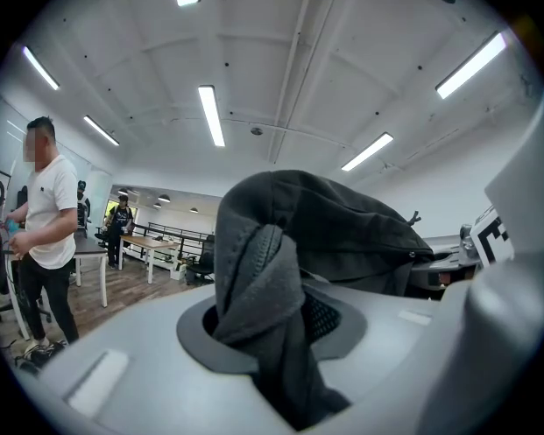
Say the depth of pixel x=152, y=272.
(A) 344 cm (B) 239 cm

(B)

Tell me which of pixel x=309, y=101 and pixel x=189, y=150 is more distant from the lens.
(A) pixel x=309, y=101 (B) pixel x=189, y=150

(B)

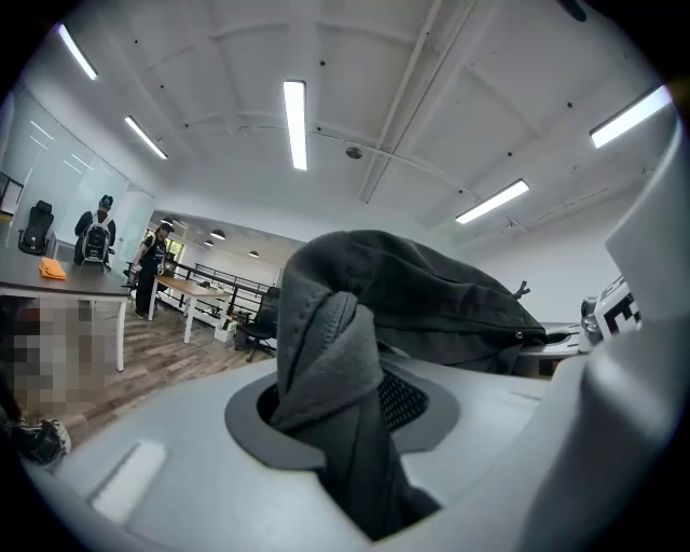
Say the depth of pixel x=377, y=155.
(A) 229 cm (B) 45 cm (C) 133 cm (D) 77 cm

(A)

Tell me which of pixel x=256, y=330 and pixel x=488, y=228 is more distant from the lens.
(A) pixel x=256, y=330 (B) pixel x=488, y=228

(B)

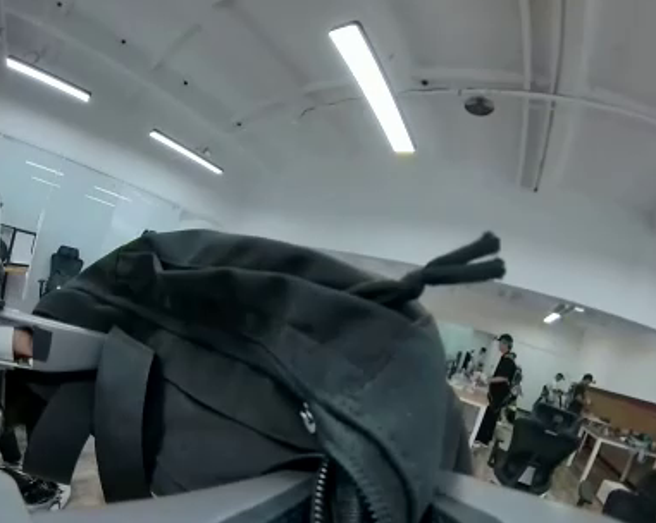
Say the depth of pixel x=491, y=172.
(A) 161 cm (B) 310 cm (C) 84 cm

(B)

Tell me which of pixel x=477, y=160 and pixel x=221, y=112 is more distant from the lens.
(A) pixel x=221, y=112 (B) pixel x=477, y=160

(A)

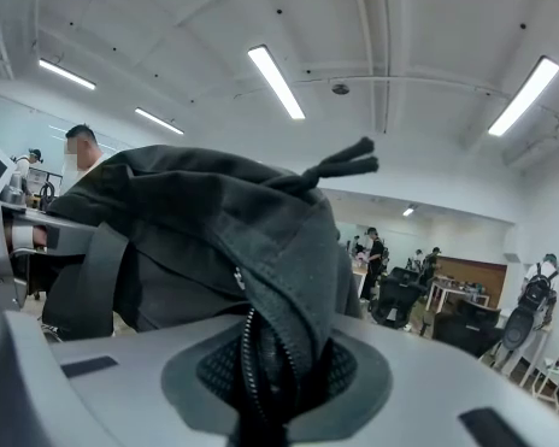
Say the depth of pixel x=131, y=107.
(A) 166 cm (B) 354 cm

(B)

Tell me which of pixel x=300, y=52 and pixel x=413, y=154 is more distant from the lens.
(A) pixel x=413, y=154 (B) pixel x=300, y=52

(A)

